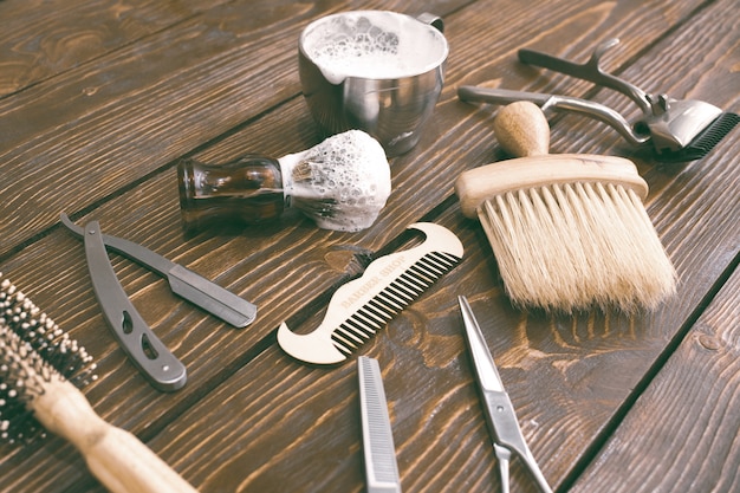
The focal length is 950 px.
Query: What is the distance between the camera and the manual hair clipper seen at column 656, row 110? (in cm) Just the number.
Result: 55.6
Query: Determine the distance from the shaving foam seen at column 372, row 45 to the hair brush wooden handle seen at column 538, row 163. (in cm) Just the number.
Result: 11.8
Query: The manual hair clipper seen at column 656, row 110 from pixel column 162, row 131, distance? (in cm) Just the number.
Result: 28.6
